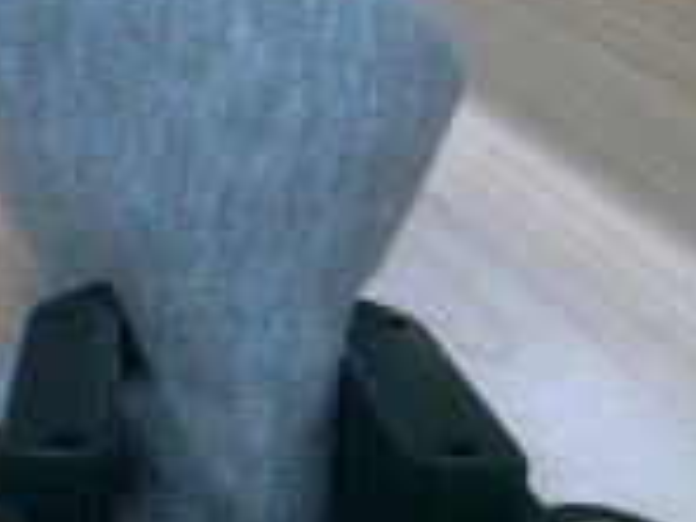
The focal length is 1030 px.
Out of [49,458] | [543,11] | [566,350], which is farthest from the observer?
[543,11]

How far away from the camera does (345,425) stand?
0.285 feet

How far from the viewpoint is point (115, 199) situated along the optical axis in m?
0.083

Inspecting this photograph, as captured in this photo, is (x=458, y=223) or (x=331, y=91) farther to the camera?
(x=458, y=223)

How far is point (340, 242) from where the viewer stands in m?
0.084

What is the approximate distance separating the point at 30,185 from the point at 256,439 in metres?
0.030

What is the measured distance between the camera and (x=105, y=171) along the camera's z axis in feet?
0.271

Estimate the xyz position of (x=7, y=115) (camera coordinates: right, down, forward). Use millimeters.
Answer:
(-30, -13, 87)

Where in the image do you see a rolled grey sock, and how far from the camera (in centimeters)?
(218,181), 8.0 centimeters

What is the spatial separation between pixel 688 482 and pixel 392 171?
7.0 cm

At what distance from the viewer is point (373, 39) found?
0.080m

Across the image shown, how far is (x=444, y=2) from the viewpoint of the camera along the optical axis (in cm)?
16.0

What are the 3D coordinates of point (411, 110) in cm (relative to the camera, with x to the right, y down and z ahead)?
(0.4, -1.2, 8.4)

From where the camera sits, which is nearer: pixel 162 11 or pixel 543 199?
pixel 162 11

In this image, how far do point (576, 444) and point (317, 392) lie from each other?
0.057 m

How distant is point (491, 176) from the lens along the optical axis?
0.148 m

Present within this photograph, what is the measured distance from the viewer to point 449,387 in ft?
0.279
